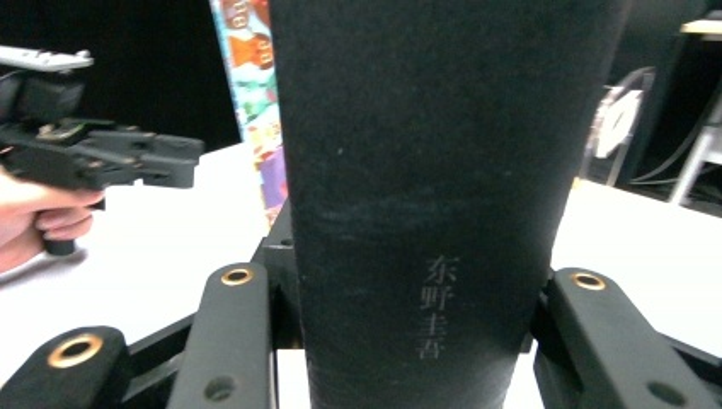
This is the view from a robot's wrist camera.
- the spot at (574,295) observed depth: 7 cm
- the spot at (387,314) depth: 6 cm
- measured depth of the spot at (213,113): 111 cm
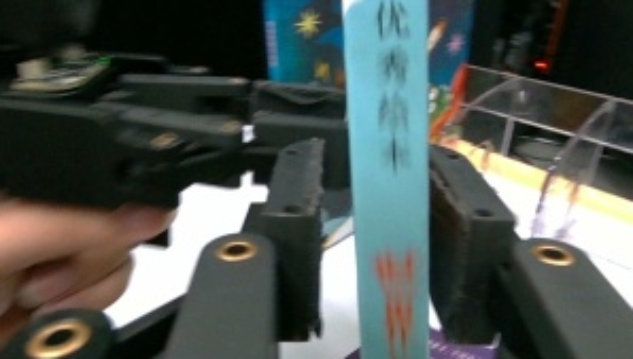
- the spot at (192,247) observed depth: 41 cm
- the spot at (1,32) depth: 14 cm
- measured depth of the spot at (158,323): 7 cm
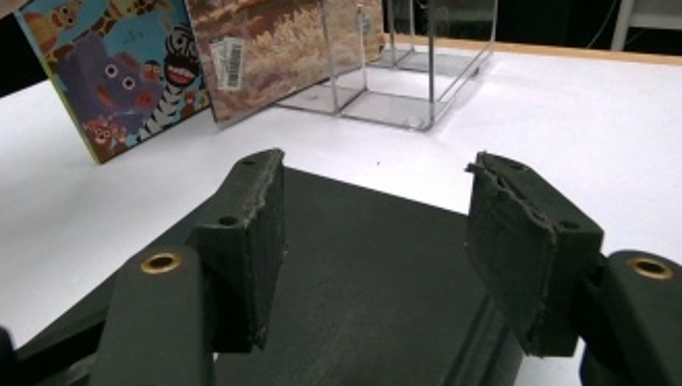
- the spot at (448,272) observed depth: 16 cm
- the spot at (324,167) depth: 30 cm
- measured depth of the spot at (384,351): 14 cm
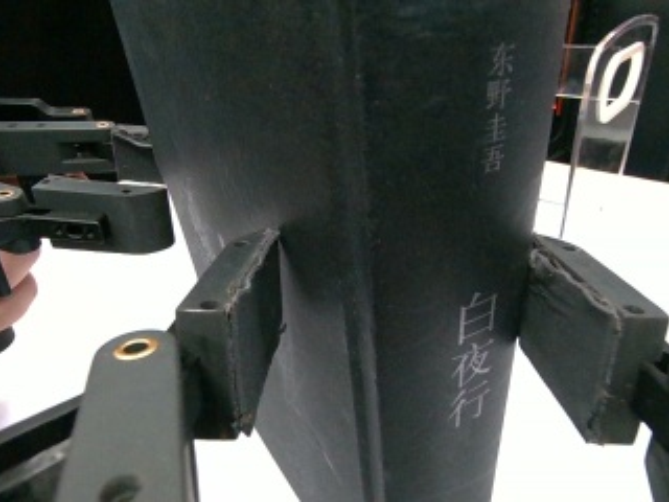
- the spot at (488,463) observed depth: 11 cm
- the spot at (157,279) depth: 35 cm
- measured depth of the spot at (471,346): 8 cm
